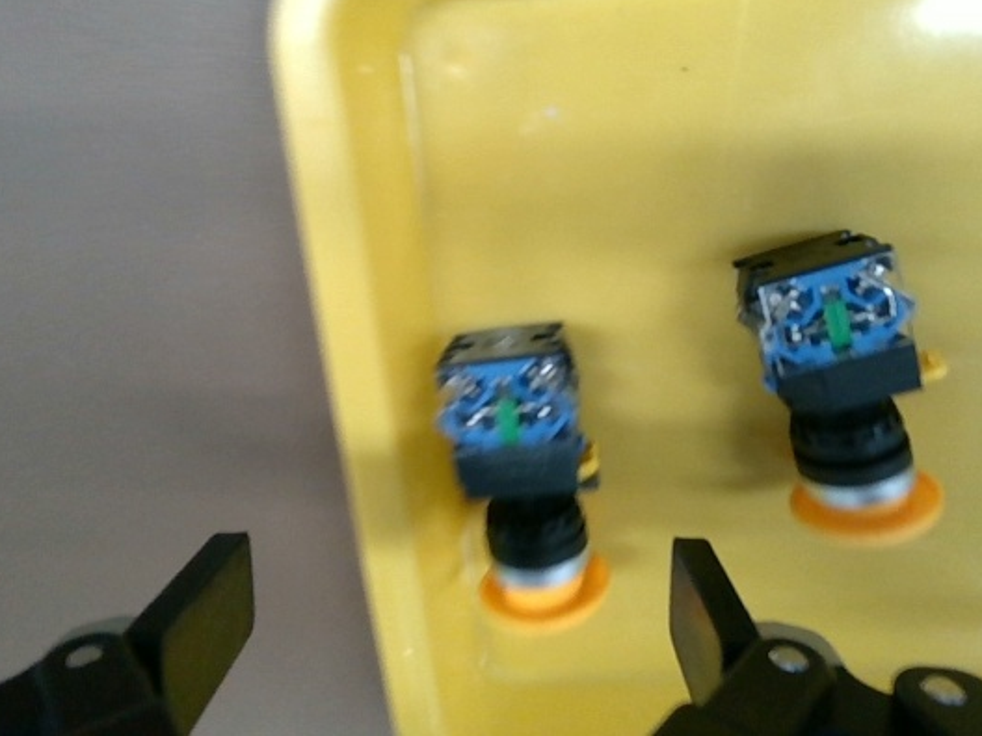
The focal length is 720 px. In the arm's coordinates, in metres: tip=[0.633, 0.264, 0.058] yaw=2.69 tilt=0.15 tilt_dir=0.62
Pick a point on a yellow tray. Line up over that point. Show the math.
Yellow tray: at (579, 77)
Spot straight below the gripper: (483, 486)
Offset right in the image ≈ 0.025 m
Offset up in the image ≈ 0.107 m
Image right, in the arm's axes = (cos(yaw), sin(yaw)) = (cos(2.69), sin(2.69)) = (-0.900, 0.436)
Image up, in the arm's axes = (-sin(yaw), cos(yaw)) = (-0.436, -0.900)
Move = offset right × image right + offset up × image up = 0.025 × (-0.900, 0.436) + 0.107 × (-0.436, -0.900) = (-0.069, -0.085) m
Goal = tip + move = (0.633, 0.264) + (-0.069, -0.085) = (0.564, 0.179) m
Length of the move = √((-0.069)² + (-0.085)²) = 0.109 m
Already lined up (within 0.02 m)? 0.109 ≥ 0.02, so no
